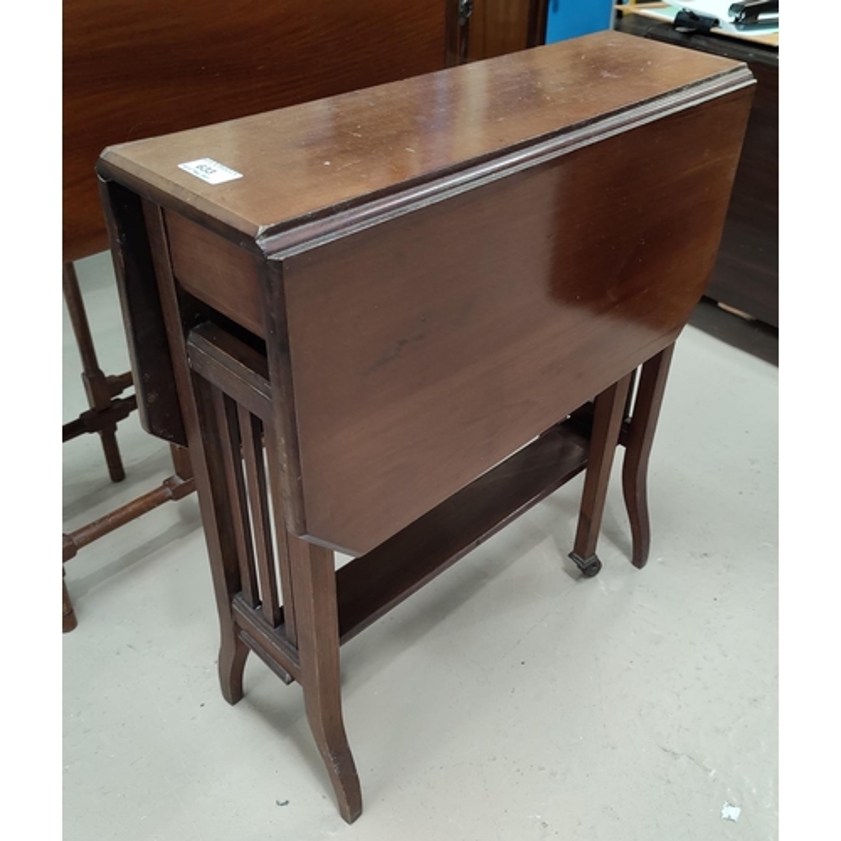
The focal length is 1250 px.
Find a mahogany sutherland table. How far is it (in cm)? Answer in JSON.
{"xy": [414, 322], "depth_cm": 114.6}
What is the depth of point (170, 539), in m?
1.791
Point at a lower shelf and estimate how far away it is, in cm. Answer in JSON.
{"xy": [433, 542], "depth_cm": 149.7}
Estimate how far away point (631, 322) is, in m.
1.407
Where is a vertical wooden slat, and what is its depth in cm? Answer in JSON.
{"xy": [259, 513], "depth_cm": 131.2}
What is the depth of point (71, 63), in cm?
132.5
